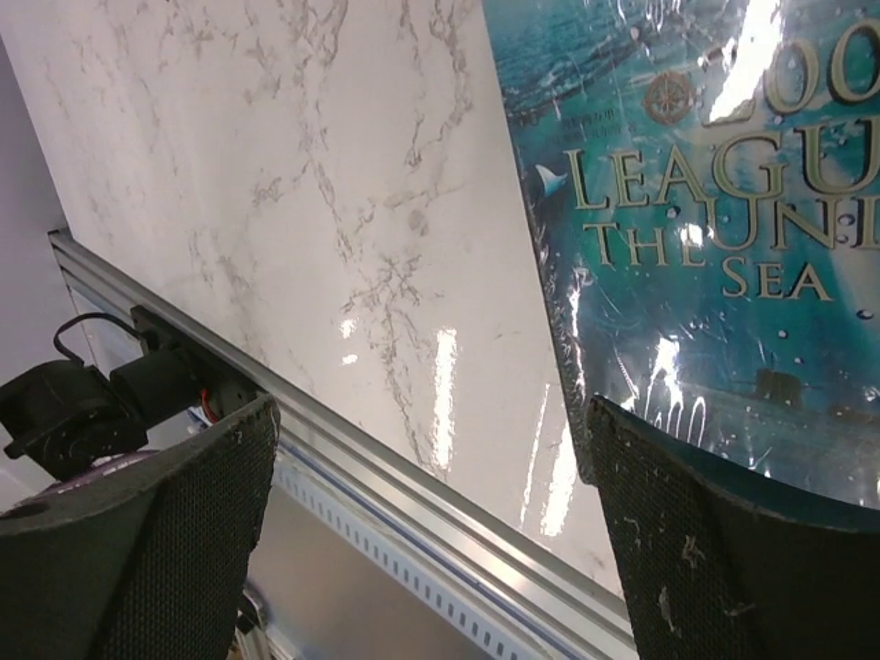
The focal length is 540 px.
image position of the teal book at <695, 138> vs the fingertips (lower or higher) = higher
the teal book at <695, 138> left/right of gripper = right
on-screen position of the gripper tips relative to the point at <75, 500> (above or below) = above
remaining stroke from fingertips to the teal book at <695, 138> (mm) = 44
